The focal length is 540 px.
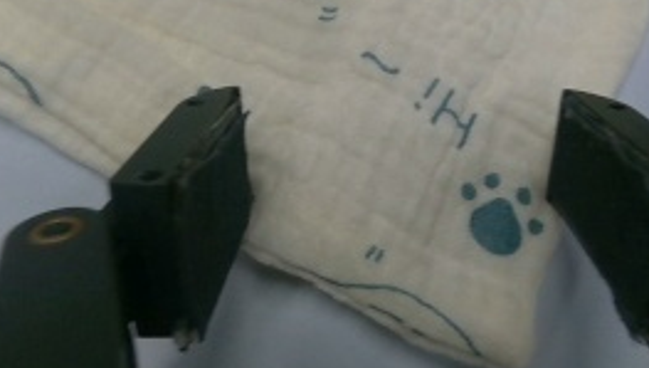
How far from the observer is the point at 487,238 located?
0.104m

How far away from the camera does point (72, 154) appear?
0.113 meters

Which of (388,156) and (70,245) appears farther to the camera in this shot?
(388,156)

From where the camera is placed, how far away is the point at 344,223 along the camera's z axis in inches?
4.19

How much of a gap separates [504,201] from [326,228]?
0.036m

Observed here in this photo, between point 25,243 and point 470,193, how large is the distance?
0.076m

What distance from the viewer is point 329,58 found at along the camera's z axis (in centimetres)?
11.8

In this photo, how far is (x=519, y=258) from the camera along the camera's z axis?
0.103 meters

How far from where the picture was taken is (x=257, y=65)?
11.8 cm

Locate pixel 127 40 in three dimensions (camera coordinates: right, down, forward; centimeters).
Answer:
(-4.4, -3.2, 12.0)

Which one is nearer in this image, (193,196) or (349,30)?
(193,196)

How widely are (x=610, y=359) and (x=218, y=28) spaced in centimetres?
10.6

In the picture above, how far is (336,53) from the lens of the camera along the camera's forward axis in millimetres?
118

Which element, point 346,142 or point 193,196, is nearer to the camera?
point 193,196

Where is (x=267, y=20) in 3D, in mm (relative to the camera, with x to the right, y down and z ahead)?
(-13, -37, 121)

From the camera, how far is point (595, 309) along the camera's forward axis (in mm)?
101

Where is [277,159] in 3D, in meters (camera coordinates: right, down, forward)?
(-0.009, -0.005, 0.104)

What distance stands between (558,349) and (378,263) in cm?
3.7

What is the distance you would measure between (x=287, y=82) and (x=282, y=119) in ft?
0.042

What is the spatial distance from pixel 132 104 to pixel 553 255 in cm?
9.0

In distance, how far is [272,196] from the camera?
104mm
